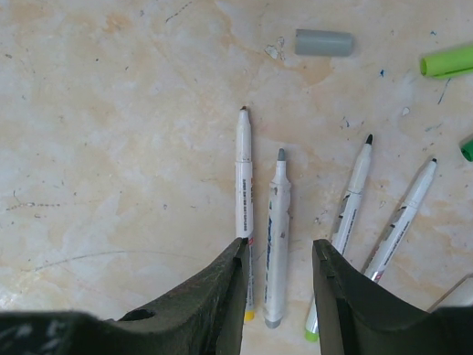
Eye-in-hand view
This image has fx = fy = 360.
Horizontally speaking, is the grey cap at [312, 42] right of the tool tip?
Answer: yes
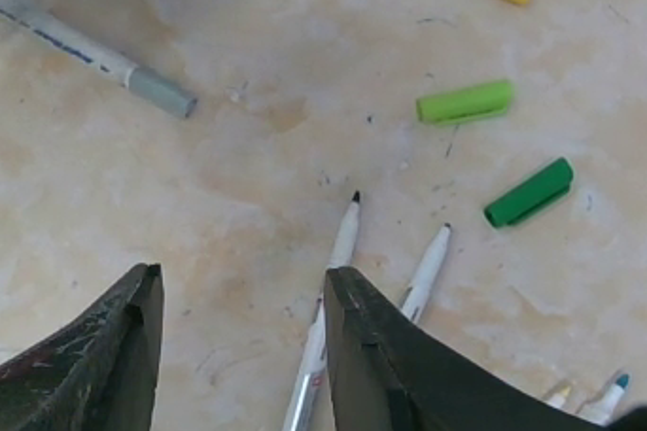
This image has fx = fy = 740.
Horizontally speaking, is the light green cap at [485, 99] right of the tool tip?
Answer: yes
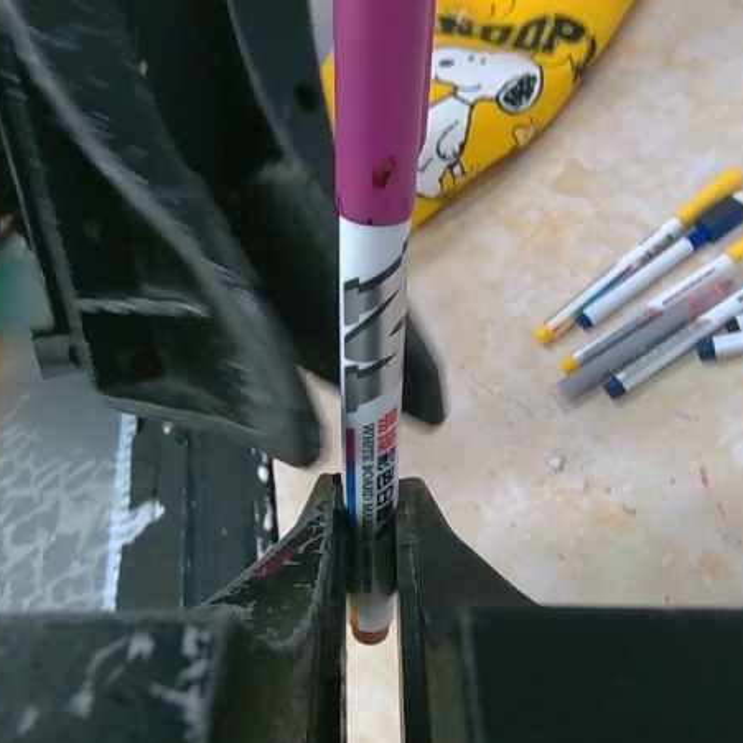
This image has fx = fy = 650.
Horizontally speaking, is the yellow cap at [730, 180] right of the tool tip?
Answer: yes
